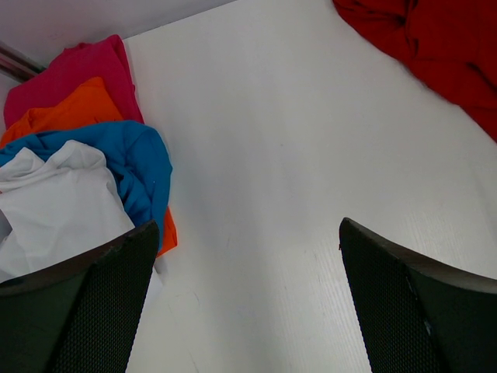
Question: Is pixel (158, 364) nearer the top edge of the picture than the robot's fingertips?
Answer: No.

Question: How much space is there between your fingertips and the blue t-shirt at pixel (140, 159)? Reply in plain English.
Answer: 0.291 m.

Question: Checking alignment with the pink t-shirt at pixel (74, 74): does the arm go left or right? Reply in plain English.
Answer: That's left.

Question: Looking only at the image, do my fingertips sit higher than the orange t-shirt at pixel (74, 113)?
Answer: No.

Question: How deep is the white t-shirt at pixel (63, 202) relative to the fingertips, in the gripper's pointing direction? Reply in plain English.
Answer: That'd be 0.131 m.

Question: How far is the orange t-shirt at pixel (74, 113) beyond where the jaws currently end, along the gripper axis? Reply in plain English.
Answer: Something like 0.257 m.

